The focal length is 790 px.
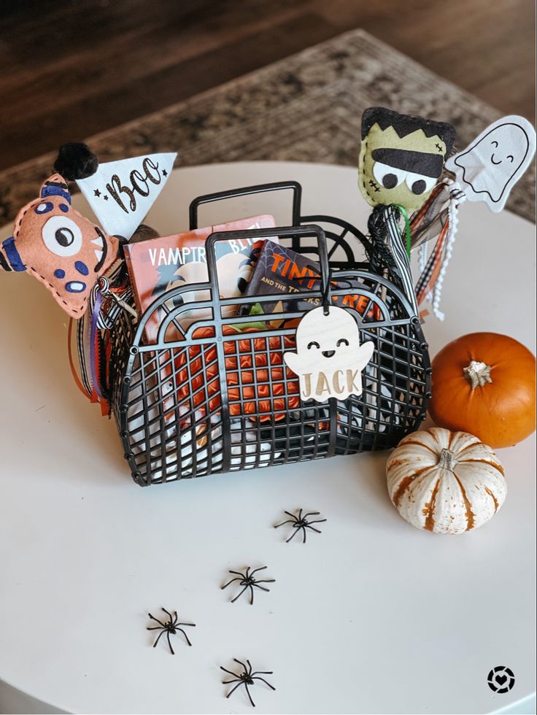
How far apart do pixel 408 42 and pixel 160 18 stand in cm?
91

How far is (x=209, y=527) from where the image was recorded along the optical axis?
35.2 inches

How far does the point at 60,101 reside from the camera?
7.09ft

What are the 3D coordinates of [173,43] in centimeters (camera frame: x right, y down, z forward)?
(-32, -105, 262)

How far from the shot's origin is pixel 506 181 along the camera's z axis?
905 mm

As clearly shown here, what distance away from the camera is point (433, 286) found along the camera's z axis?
1034 millimetres

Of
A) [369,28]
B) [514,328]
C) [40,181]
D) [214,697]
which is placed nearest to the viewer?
[214,697]

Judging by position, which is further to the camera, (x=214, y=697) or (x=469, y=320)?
(x=469, y=320)

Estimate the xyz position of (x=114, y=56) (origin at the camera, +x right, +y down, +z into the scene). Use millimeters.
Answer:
(-452, -886, 2320)

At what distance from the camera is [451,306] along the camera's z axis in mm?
1166

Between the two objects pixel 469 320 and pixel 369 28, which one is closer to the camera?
pixel 469 320

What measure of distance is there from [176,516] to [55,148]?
1.62 metres

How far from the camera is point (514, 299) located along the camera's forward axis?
1.18 metres

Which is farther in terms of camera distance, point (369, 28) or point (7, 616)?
point (369, 28)

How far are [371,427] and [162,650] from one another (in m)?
0.34

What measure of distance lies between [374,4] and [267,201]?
2.02 metres

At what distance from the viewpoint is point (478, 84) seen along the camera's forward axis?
2715 millimetres

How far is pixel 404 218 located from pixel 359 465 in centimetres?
30

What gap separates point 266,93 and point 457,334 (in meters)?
1.69

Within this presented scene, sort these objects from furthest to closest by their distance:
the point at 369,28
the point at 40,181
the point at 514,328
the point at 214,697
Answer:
the point at 369,28, the point at 40,181, the point at 514,328, the point at 214,697

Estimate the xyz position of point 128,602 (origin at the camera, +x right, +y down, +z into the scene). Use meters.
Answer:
(-0.15, 0.25, 0.82)

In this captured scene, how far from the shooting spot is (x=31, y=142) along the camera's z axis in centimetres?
215

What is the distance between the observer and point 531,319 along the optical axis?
1.15m
